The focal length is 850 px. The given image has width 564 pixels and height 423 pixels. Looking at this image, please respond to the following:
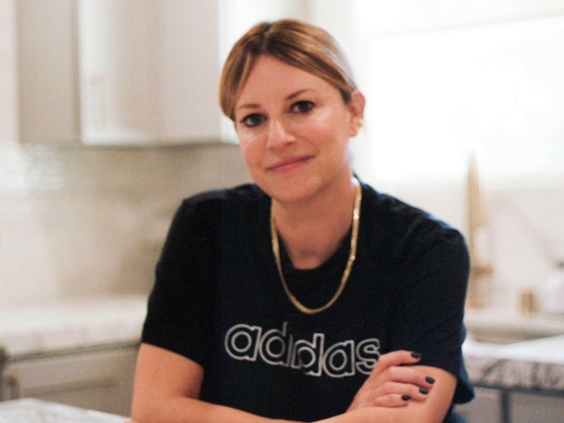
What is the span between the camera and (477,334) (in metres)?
2.75

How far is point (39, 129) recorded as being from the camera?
3.15 metres

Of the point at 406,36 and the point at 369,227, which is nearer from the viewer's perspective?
the point at 369,227

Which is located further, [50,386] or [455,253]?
[50,386]

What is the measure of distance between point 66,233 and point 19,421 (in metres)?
2.12

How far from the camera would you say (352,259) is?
4.63 ft

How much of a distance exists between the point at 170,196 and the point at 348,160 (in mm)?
2376

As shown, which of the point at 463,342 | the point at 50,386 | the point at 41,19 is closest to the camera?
the point at 463,342

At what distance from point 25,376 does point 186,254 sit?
124cm

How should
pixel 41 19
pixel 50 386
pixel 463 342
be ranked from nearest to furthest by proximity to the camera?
1. pixel 463 342
2. pixel 50 386
3. pixel 41 19

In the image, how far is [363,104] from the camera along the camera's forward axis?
1.49 metres

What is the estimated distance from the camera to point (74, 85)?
3.09m

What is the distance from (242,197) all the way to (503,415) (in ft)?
2.87

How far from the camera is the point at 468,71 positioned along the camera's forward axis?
3.15 m

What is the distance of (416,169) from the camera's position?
3.32 m

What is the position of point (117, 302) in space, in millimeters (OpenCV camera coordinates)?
(-642, 356, 3305)

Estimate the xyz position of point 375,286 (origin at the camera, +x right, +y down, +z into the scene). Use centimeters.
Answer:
(15, 12, 139)

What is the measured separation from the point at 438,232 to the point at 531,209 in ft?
5.21

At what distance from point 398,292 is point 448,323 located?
0.11 metres

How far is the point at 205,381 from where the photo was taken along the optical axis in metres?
1.46

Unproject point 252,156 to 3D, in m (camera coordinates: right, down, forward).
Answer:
(-0.05, -0.09, 1.42)

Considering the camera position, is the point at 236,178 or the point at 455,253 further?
the point at 236,178

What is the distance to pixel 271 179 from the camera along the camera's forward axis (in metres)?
1.41
